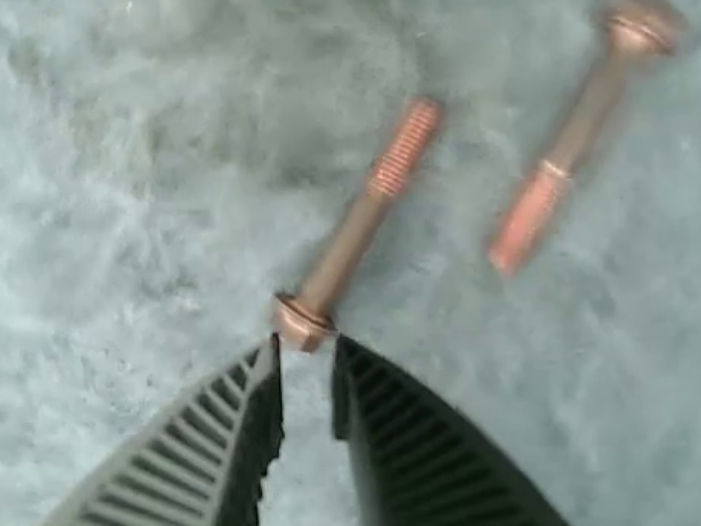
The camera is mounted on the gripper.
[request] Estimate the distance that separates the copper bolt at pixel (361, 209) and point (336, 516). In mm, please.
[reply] The distance is about 92mm.
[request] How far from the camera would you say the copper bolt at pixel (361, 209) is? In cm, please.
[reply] Roughly 18cm.
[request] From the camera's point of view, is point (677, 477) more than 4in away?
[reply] yes
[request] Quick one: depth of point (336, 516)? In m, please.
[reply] I'd estimate 0.20m.
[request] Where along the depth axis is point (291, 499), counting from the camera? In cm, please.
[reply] Its depth is about 20cm.
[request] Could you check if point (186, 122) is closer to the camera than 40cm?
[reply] yes
